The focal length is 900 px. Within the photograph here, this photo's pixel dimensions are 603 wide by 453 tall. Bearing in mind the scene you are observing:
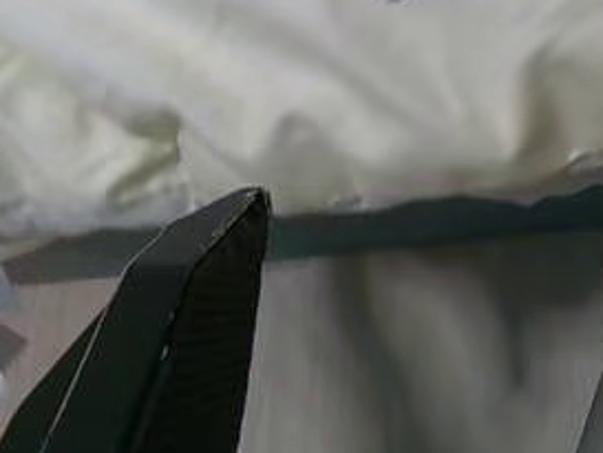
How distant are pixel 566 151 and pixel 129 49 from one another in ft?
0.364

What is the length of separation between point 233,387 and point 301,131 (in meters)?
0.106

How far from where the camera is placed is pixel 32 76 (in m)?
0.264

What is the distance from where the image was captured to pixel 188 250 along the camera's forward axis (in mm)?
94

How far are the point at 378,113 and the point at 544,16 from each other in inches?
1.65

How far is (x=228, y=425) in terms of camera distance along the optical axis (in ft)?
0.316

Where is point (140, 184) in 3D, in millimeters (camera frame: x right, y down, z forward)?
(-42, -12, 253)

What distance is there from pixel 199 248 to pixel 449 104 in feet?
0.299

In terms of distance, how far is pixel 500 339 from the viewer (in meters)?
0.624

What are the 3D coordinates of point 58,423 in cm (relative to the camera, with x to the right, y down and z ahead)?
(-1.9, 1.5, 7.9)

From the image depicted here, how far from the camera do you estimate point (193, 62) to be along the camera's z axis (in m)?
0.213

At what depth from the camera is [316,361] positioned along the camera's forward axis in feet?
2.395

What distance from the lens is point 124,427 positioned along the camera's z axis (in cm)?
7.7

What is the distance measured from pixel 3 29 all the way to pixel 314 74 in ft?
0.360

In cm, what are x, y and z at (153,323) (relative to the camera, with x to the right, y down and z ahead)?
(-1.3, 0.8, 8.5)

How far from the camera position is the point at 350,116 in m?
0.189

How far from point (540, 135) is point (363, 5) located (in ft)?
0.151

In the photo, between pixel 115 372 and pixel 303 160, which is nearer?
pixel 115 372

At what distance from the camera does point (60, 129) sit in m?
0.260
